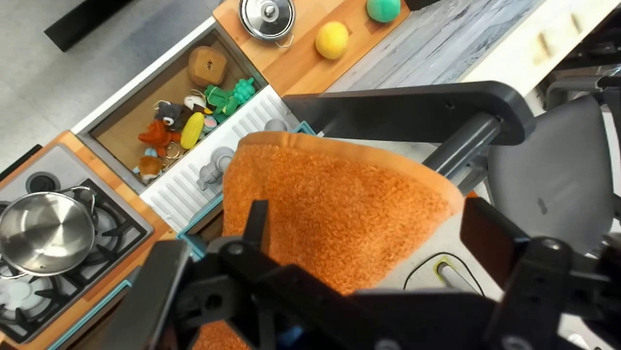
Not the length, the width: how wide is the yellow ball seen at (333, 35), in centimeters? 5.9 cm.
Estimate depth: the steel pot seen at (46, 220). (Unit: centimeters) 55.0 cm.
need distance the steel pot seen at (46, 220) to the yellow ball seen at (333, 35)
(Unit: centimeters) 56.4 cm.
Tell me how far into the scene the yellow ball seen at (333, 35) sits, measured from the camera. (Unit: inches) 25.7 in.
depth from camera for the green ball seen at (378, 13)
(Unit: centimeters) 68.8 cm.
